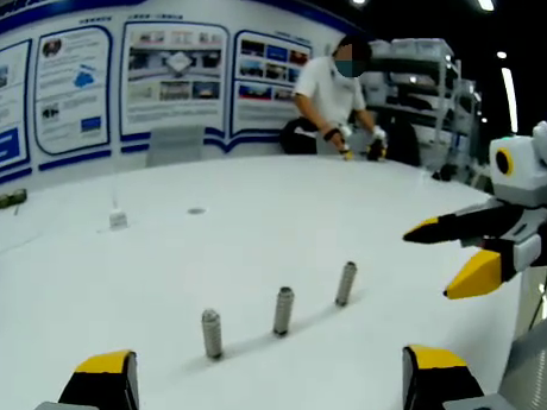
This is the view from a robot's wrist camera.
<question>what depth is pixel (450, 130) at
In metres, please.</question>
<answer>2.570 metres</answer>
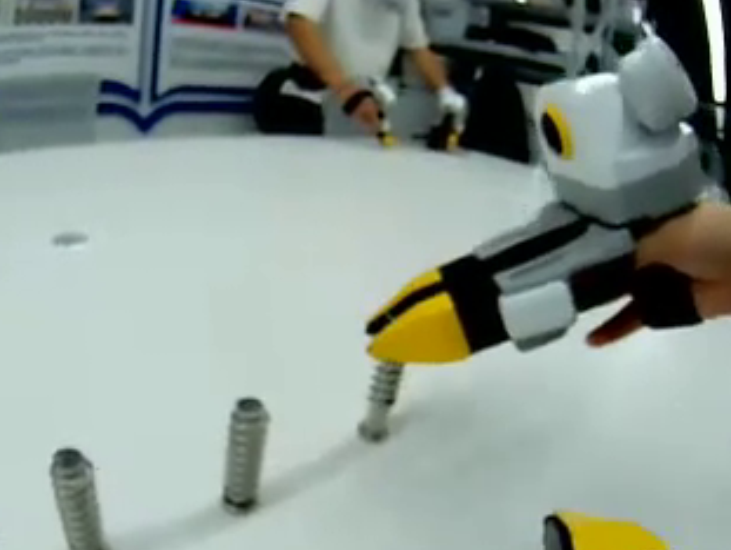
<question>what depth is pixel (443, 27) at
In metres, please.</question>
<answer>2.487 metres</answer>
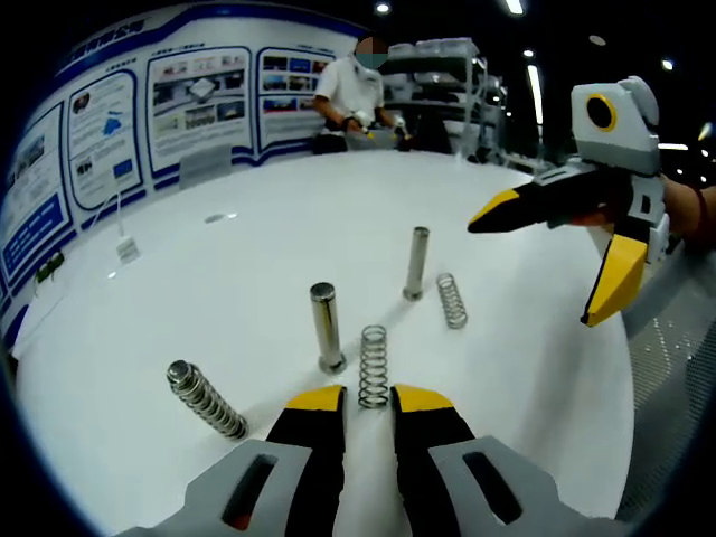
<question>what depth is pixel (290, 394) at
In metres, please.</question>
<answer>0.118 metres</answer>
